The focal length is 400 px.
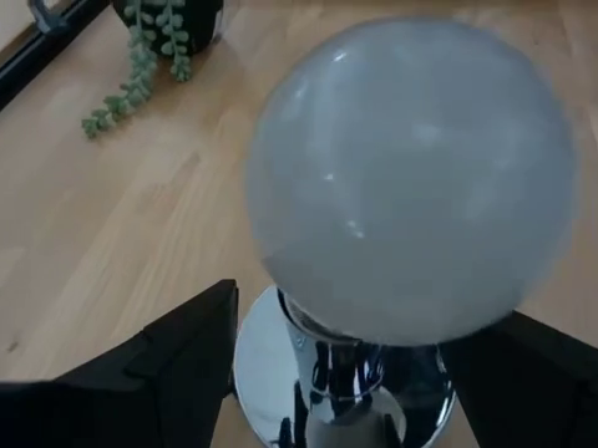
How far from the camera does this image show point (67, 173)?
0.973ft

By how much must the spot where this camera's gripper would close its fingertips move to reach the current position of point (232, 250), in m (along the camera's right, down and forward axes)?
(-0.049, -0.004, 0.130)

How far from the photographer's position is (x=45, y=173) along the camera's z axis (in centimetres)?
30.0

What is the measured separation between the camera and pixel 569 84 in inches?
11.68

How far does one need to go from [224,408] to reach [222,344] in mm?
113

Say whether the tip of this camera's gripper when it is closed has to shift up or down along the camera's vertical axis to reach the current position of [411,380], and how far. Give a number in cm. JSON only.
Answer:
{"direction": "down", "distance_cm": 4.5}

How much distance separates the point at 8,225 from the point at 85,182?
0.057 metres

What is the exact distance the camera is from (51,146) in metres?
0.318

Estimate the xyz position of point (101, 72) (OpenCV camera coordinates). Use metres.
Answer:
(-0.185, -0.142, 0.376)

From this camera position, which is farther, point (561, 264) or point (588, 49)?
point (588, 49)

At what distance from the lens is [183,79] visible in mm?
349

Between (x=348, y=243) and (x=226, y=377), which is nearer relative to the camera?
(x=348, y=243)

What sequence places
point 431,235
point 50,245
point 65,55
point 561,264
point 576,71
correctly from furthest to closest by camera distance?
point 65,55, point 576,71, point 50,245, point 561,264, point 431,235

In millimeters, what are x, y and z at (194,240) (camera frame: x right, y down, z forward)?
(-64, 10, 246)

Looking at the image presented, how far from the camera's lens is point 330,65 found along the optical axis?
64 mm

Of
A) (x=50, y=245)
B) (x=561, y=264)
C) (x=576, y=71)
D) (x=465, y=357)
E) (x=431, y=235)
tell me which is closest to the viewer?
(x=431, y=235)

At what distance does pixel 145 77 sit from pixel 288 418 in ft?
0.963

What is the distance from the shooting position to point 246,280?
226 millimetres

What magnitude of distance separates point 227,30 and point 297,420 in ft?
1.200

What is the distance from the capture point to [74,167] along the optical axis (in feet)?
0.984

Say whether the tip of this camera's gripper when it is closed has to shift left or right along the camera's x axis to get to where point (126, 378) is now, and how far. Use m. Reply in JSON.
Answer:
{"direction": "left", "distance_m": 0.034}

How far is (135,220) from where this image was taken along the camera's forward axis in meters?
0.262

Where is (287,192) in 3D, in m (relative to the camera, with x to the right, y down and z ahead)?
(-0.002, -0.005, 0.061)

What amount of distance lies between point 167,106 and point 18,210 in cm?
13.6

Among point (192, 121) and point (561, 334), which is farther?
point (192, 121)

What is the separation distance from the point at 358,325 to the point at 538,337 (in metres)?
0.036

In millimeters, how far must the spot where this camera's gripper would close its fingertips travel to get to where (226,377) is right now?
34
